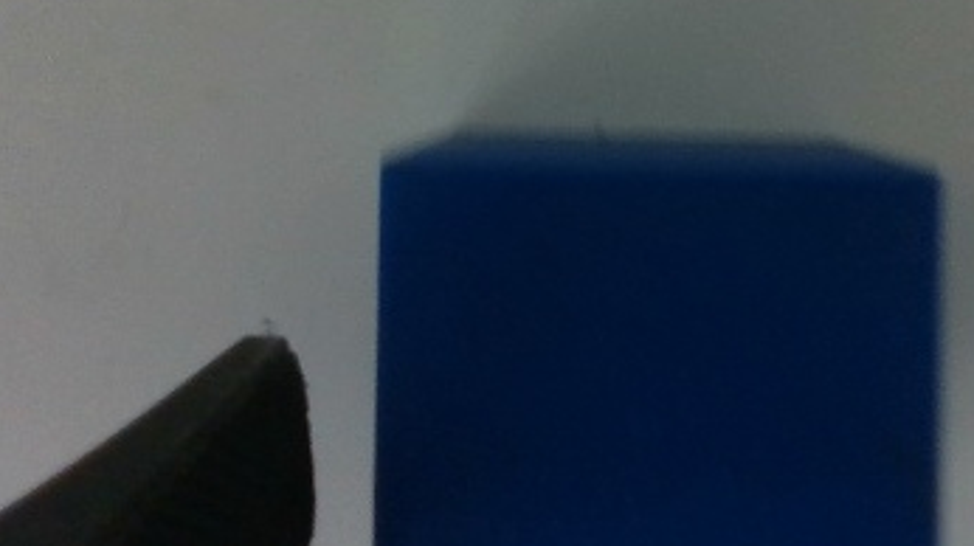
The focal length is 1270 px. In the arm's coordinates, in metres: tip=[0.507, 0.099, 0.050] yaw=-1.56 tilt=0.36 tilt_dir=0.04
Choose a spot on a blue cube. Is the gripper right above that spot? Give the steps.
Blue cube: at (660, 372)
Going straight down, the gripper lands at: (694, 427)
Gap right in the picture ~ -0.003 m
Gap up in the picture ~ 0.006 m
Picture right, in the arm's axes = (cos(yaw), sin(yaw)) = (cos(-1.56), sin(-1.56)) = (0.011, -1.000)
Picture up, in the arm's axes = (-sin(yaw), cos(yaw)) = (1.000, 0.011)
Move = gap right * picture right + gap up * picture up = -0.003 * (0.011, -1.000) + 0.006 * (1.000, 0.011) = (0.006, 0.003) m
New position = tip + move = (0.507, 0.099) + (0.006, 0.003) = (0.513, 0.102) m
Distance to move = sqrt(0.006**2 + 0.003**2) = 0.007 m
Lined up (within 0.02 m)? 0.007 < 0.02, so yes
